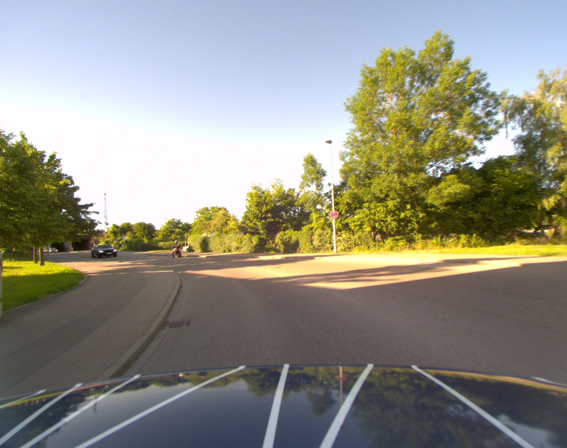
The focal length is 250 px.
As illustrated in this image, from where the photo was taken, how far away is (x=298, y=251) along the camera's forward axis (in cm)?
2141

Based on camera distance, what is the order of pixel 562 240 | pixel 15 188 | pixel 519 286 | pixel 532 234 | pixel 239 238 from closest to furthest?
pixel 519 286 → pixel 15 188 → pixel 562 240 → pixel 532 234 → pixel 239 238

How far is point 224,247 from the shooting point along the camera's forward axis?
95.5 feet

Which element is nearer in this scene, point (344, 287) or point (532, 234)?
point (344, 287)

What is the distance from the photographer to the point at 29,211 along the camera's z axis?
1272 cm

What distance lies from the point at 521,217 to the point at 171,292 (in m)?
22.1

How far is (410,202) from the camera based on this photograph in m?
17.6

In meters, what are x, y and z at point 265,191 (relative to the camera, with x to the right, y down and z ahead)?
(-1.72, -3.08, 24.40)

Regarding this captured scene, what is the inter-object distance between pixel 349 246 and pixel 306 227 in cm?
401

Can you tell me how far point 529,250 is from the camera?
13211 mm

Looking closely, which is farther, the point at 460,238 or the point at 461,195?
the point at 460,238

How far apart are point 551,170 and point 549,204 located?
150 inches

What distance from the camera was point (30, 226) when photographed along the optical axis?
42.4ft

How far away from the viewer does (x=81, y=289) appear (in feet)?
29.5

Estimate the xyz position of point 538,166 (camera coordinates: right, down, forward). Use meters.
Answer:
(18.85, -4.21, 18.32)

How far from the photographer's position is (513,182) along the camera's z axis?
16053mm

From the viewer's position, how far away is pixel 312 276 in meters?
10.0

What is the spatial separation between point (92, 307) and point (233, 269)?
297 inches

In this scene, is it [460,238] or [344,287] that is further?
[460,238]

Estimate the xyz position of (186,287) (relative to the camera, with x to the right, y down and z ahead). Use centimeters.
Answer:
(-360, 239, 916)

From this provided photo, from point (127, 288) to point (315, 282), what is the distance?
266 inches

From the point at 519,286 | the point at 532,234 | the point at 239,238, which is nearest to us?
the point at 519,286

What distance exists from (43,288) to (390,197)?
1666 centimetres
